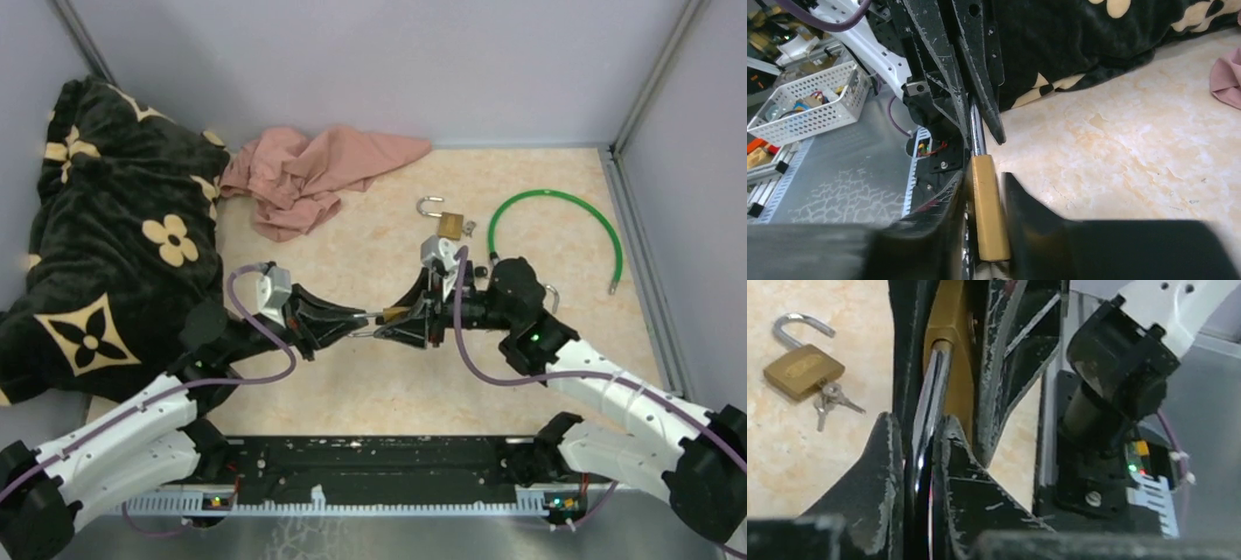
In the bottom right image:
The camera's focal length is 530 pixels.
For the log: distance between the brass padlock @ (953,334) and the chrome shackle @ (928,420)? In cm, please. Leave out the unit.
3.7
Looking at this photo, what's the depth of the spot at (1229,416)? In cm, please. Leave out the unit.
68.1
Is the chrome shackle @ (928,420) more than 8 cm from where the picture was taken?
Yes.
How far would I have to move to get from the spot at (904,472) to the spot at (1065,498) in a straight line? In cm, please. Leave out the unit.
41.7
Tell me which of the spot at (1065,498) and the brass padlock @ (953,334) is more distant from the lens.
spot at (1065,498)
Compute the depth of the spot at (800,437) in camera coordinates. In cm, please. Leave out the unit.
47.1
